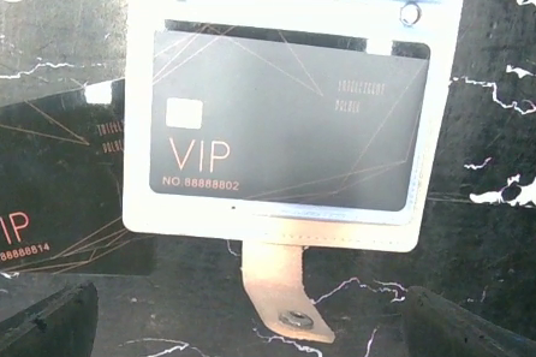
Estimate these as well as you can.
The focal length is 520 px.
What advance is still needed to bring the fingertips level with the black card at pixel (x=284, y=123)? about 52 mm
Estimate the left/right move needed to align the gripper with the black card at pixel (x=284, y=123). right 12 mm
